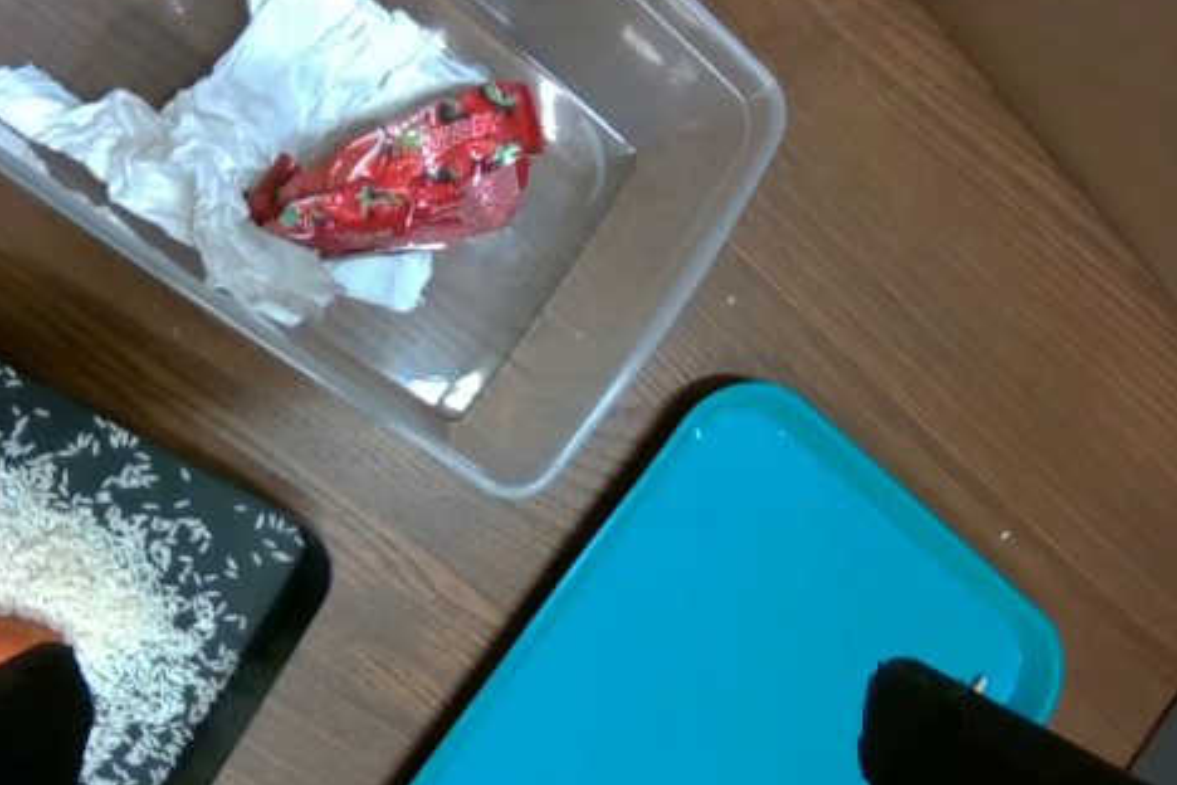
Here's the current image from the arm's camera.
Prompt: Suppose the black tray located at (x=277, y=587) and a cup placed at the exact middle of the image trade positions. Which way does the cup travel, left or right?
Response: Left

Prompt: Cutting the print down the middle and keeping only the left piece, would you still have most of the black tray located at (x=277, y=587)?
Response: Yes

